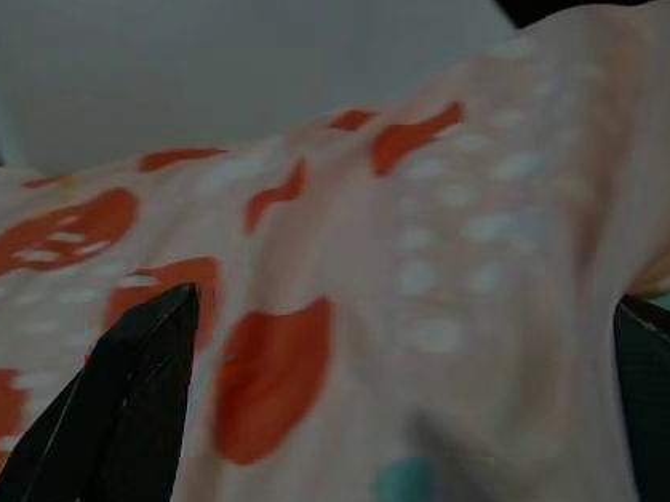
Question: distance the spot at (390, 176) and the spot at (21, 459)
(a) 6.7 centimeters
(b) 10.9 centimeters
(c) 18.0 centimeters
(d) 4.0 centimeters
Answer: c

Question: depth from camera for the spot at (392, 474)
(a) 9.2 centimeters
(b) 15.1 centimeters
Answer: b

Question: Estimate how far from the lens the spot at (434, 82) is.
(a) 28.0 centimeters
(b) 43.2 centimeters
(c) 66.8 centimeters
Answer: a

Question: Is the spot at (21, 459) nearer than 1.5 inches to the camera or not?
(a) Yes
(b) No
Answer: b

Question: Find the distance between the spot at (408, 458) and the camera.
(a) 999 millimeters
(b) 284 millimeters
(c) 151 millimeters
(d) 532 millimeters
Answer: c

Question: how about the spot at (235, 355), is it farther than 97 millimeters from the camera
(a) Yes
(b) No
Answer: a

